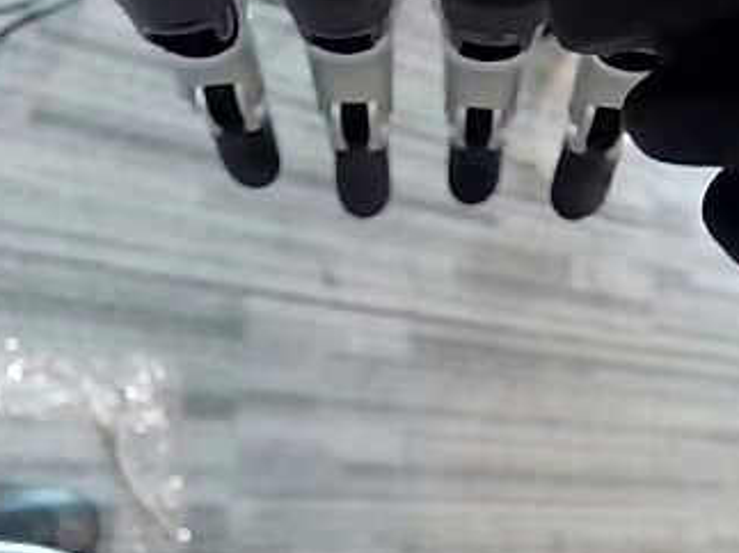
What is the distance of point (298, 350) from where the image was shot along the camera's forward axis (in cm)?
64.3

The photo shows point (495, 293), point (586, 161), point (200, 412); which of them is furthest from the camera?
point (495, 293)

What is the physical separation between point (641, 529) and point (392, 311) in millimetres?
385

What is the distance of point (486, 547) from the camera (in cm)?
67.1

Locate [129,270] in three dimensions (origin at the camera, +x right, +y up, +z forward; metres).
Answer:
(-0.203, 0.003, 0.605)

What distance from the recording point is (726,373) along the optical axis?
0.829 m

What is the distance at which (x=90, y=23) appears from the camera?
63.9cm

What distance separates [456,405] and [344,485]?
5.61 inches

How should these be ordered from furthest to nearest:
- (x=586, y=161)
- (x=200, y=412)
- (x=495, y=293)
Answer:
1. (x=495, y=293)
2. (x=200, y=412)
3. (x=586, y=161)

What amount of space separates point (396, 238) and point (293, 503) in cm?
27.8

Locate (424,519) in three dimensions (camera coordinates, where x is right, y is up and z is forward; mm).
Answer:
(53, -240, 653)

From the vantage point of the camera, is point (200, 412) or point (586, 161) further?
point (200, 412)

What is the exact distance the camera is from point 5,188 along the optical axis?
59.0 centimetres

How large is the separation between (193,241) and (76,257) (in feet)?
0.311

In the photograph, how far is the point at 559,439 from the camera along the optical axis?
2.381 ft

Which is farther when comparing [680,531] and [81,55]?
[680,531]

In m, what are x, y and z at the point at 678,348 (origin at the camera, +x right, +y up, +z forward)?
(0.371, -0.087, 0.808)

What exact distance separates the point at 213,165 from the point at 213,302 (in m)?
0.125

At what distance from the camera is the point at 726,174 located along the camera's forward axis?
0.217 ft

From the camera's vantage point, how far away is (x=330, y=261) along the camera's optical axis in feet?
2.205

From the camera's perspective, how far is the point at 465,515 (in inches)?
26.36

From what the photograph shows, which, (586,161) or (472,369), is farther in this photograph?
(472,369)

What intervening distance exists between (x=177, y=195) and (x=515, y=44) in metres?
0.564
